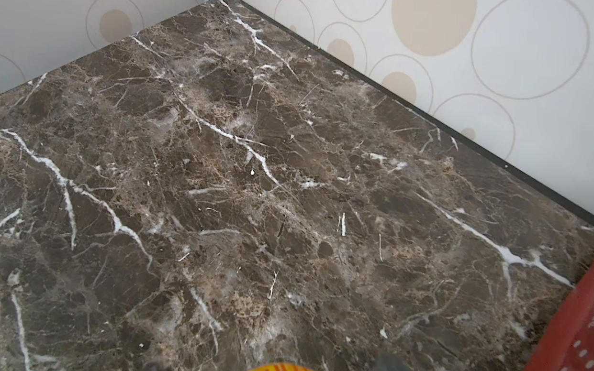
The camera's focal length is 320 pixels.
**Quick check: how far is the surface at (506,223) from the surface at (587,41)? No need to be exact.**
173 millimeters.

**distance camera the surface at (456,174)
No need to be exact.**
385 millimeters.

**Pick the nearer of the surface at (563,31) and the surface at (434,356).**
The surface at (434,356).

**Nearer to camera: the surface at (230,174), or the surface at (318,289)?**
The surface at (318,289).

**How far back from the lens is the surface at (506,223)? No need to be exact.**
351 millimeters.

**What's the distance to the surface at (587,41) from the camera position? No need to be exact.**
323 millimeters.

